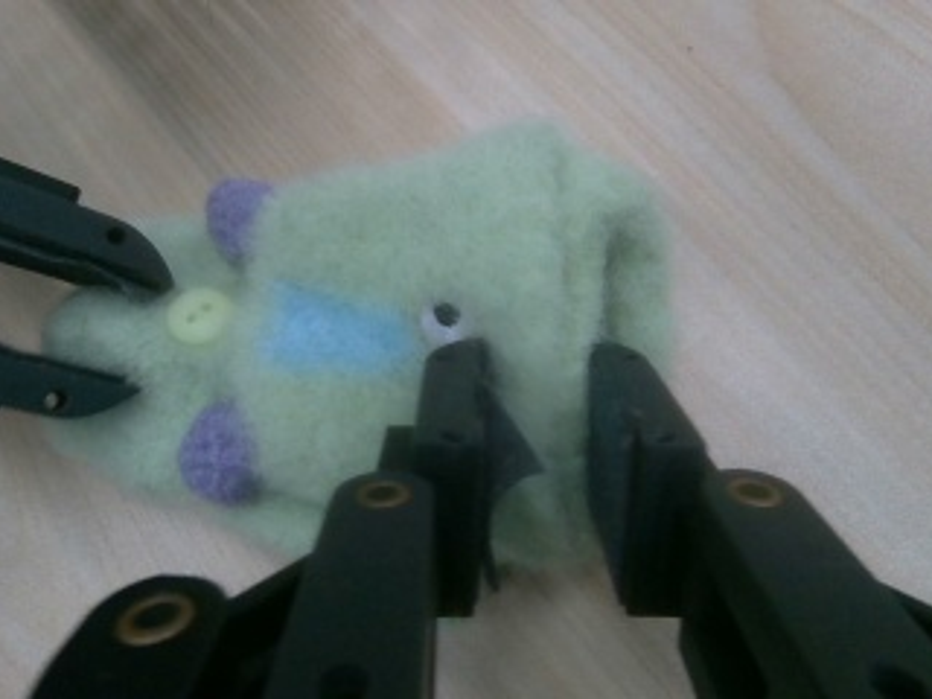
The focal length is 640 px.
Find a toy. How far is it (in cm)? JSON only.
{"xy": [540, 249], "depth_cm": 8.4}
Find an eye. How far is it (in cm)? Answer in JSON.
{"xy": [441, 316], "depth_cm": 9.1}
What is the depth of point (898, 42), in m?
0.125
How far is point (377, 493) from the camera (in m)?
0.063
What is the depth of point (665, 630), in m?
0.106
